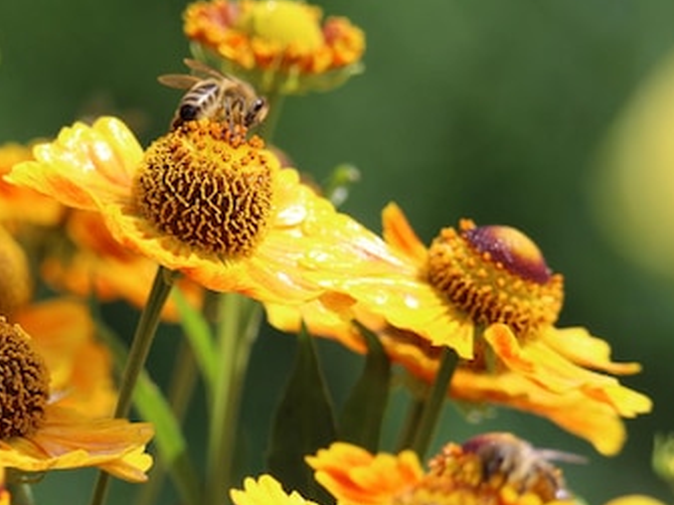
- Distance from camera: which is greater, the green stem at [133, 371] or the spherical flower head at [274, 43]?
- the spherical flower head
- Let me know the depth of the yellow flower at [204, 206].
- 15 in
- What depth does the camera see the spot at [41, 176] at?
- 15 in
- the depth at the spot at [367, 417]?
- 15 in
